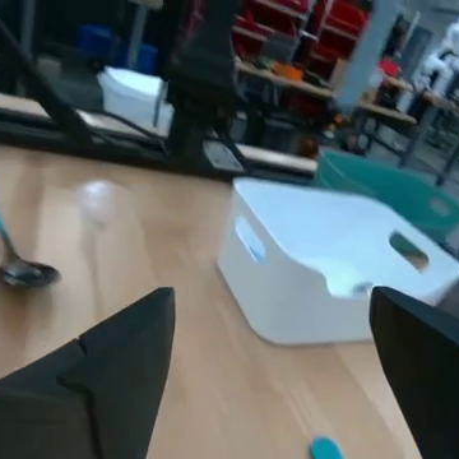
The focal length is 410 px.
1. In terms of horizontal position, does the shiny spoon at pixel (21, 273) sit left of the gripper?
[A] Yes [B] No
[A] Yes
2. Moving 0.3 metres along the pointing direction, do the gripper's fingertips overshoot the shiny spoon at pixel (21, 273)?
[A] No [B] Yes
[B] Yes
